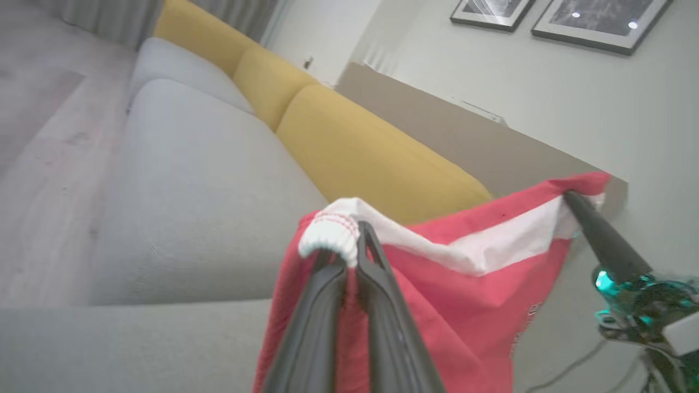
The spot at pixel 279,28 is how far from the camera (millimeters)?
2741 millimeters
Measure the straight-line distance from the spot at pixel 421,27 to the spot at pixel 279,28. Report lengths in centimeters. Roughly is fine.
175 centimeters
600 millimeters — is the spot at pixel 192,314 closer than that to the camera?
yes
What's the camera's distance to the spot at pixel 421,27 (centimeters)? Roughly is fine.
170 centimeters
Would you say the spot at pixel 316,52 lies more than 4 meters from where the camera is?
no
